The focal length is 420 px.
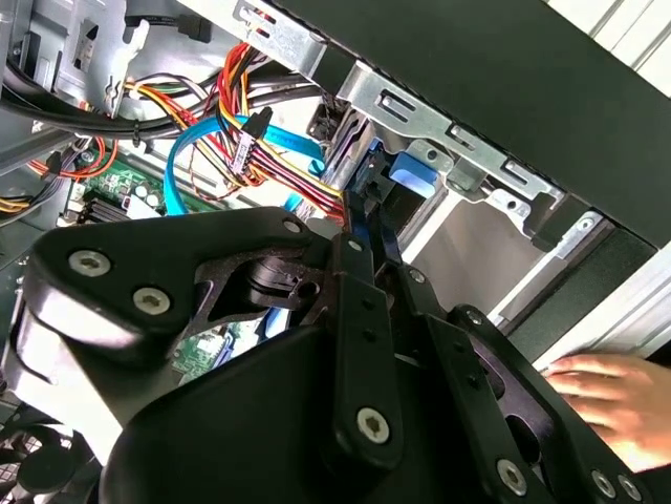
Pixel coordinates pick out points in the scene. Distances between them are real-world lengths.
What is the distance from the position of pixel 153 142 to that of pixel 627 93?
28.4cm

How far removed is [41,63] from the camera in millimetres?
268

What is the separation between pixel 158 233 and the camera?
0.281 ft

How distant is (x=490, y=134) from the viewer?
0.415 feet

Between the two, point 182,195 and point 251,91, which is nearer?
point 251,91

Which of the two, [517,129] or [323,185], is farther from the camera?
[323,185]

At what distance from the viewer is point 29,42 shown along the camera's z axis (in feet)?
0.861

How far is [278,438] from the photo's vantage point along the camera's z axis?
64mm

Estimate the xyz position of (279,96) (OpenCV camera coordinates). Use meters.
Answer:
(-0.029, -0.081, 0.218)

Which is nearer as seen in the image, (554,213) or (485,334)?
(485,334)

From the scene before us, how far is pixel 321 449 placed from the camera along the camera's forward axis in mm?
65

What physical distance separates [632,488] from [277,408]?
0.237ft

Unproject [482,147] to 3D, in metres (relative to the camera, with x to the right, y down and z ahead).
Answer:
(0.048, -0.033, 0.132)

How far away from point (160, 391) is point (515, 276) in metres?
0.140

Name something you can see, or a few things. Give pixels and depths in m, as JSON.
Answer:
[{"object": "disk", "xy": [404, 179], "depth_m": 0.146}]

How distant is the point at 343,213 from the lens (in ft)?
0.482

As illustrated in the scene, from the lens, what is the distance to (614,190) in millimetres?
134
